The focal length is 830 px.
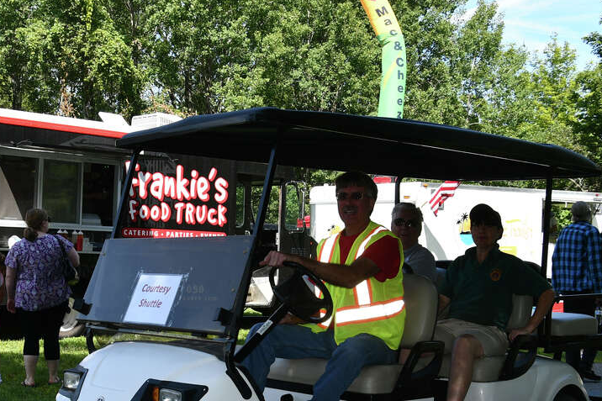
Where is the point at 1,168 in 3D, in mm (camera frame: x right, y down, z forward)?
(-3989, -422, 11114)

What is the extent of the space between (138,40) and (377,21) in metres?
12.7

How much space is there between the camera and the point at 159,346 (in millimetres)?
4045

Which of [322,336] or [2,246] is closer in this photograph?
[322,336]

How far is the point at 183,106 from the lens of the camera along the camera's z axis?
3241 centimetres

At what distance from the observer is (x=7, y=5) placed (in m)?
27.8

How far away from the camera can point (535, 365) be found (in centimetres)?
546

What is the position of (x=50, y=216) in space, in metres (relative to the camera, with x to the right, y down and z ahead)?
(-3.50, 0.23, 11.65)

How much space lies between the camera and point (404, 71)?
2119 cm

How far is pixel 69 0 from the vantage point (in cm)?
2861

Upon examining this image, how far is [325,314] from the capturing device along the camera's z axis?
4108 mm

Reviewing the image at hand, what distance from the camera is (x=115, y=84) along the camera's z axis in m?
28.5

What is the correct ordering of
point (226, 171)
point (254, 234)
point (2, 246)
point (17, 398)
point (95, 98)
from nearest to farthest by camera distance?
point (254, 234) → point (226, 171) → point (17, 398) → point (2, 246) → point (95, 98)

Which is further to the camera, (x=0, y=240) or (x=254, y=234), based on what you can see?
(x=0, y=240)

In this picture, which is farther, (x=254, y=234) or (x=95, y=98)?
(x=95, y=98)

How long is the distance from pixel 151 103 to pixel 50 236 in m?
24.5

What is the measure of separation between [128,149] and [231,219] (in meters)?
7.34

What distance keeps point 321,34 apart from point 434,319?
97.8 ft

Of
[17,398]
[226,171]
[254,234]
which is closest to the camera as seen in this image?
[254,234]

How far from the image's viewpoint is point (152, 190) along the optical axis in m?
9.00

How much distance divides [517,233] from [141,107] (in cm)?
1676

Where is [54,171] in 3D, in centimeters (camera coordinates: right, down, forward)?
(-346, -41, 1172)

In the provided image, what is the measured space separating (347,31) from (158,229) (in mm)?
22131
